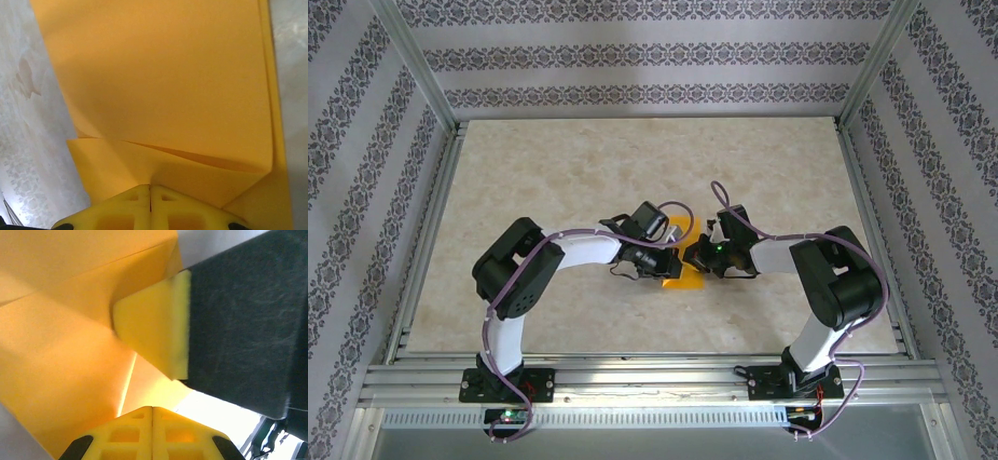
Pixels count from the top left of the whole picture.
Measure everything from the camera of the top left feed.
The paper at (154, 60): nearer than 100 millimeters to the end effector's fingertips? yes
